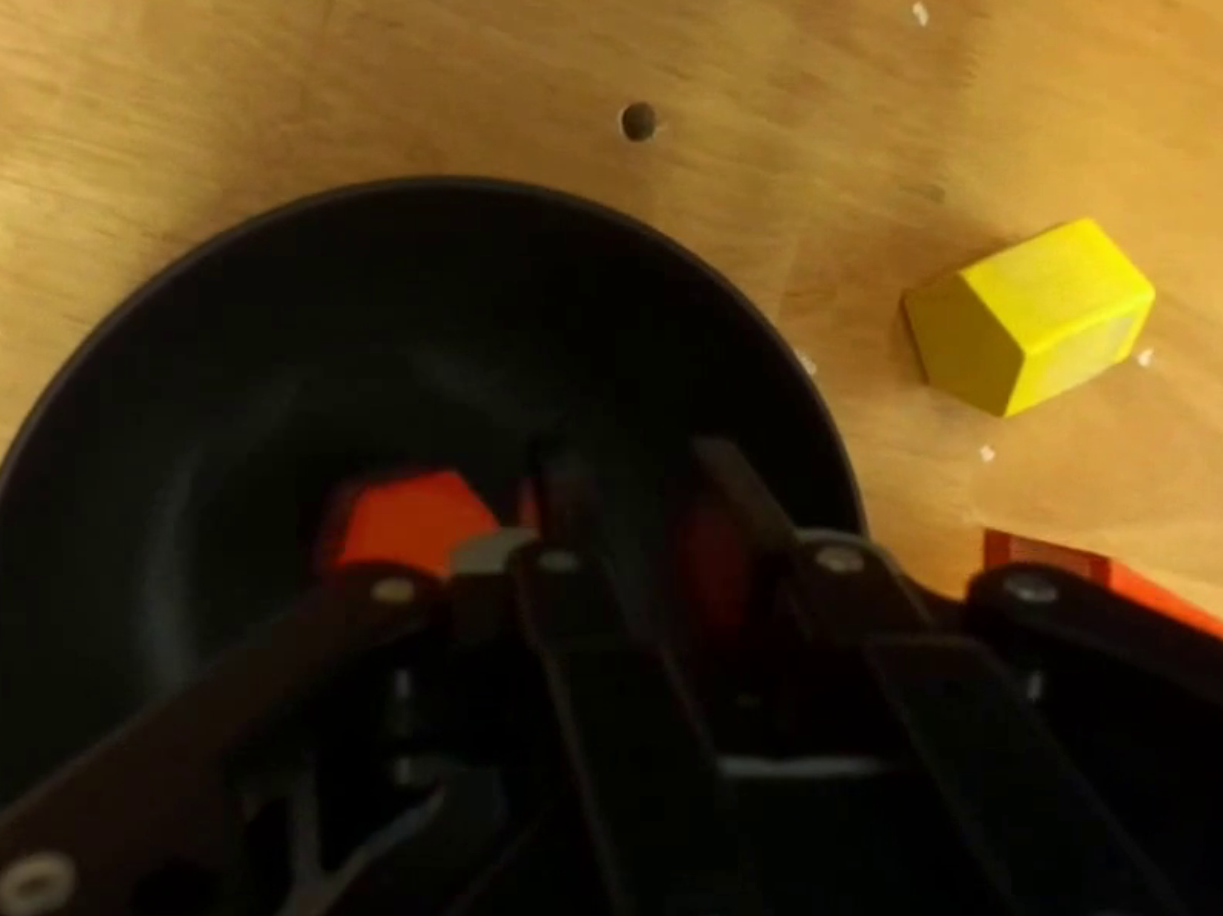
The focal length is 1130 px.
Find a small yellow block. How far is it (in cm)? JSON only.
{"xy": [1027, 321], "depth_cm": 27.2}
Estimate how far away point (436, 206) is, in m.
0.206
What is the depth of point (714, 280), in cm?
21.7
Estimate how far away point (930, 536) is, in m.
0.304
